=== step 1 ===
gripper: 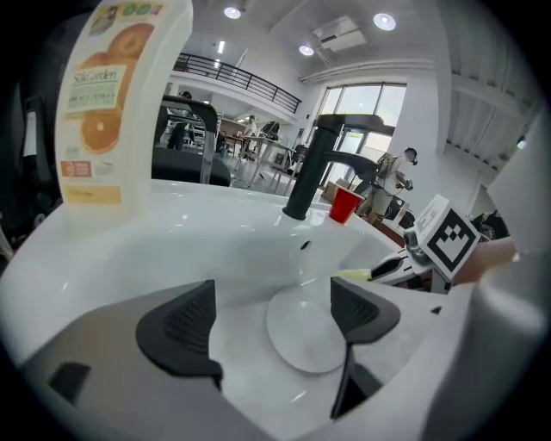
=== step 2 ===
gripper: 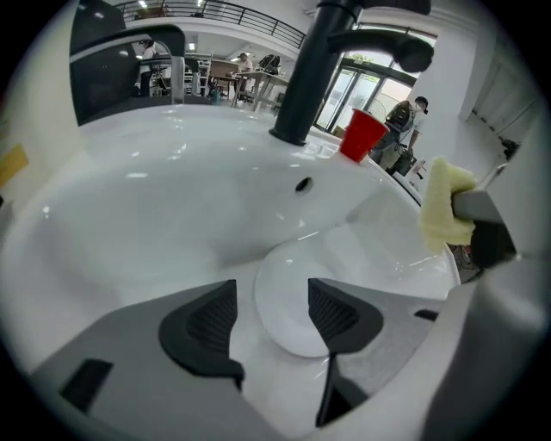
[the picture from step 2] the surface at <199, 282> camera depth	12.2 cm
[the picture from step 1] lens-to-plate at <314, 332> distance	16.1 cm
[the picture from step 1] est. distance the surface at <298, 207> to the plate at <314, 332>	20.9 cm
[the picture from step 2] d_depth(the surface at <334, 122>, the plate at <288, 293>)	325.5 cm
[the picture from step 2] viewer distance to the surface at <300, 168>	12.4 cm
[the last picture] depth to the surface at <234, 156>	9.2 cm
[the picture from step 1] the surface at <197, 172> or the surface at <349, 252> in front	the surface at <349, 252>
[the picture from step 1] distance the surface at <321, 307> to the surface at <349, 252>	17.8 cm
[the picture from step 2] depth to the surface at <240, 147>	9.7 cm
